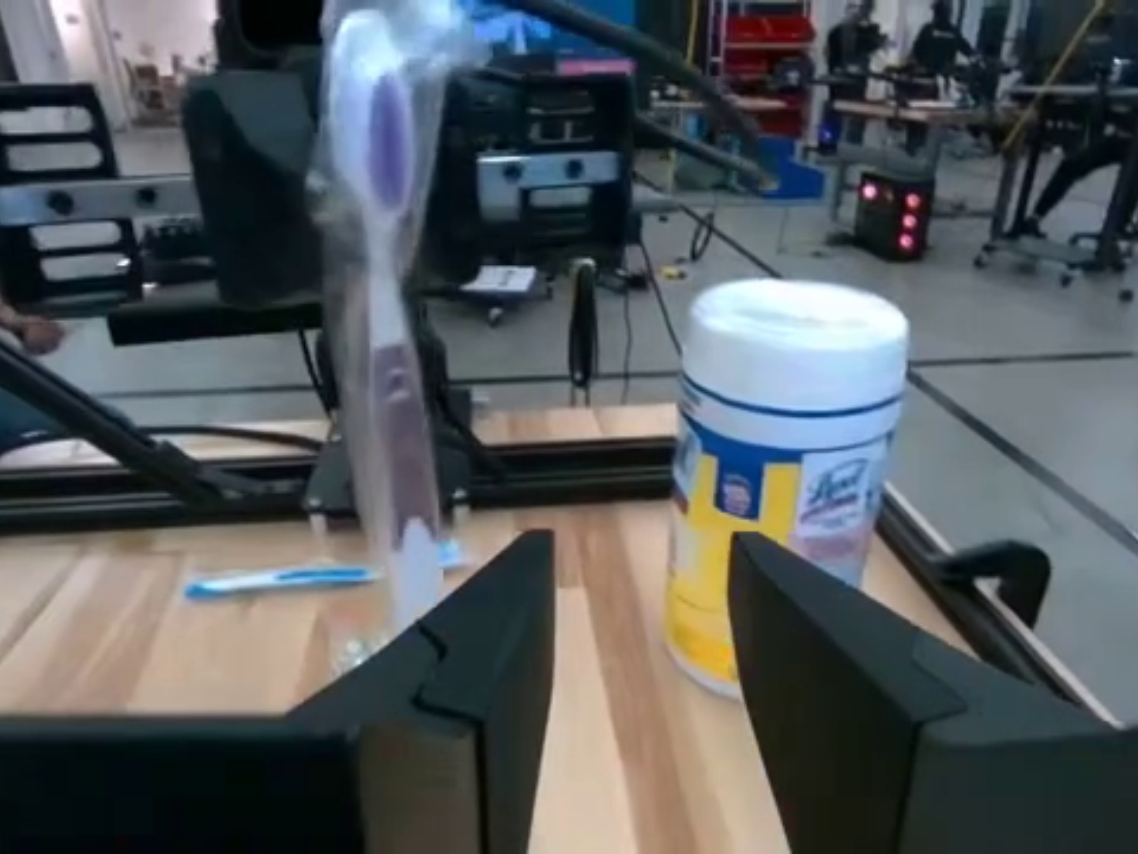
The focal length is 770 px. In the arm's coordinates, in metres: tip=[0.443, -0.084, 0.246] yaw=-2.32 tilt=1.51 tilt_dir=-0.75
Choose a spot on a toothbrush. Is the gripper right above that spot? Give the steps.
Toothbrush: at (404, 437)
Where the gripper would land: below the image
Gap right in the image ≈ -0.048 m
Gap up in the image ≈ 0.068 m
Image right, in the arm's axes = (cos(yaw), sin(yaw)) = (cos(-2.32), sin(-2.32)) = (-0.681, -0.732)
Image up, in the arm's axes = (-sin(yaw), cos(yaw)) = (0.732, -0.681)
Move = gap right × image right + gap up × image up = -0.048 × (-0.681, -0.732) + 0.068 × (0.732, -0.681) = (0.082, -0.011) m
Target = tip + move = (0.443, -0.084) + (0.082, -0.011) = (0.525, -0.095) m
Length of the move = √(0.082² + (-0.011)²) = 0.083 m
Lined up (within 0.02 m)? 0.083 ≥ 0.02, so no
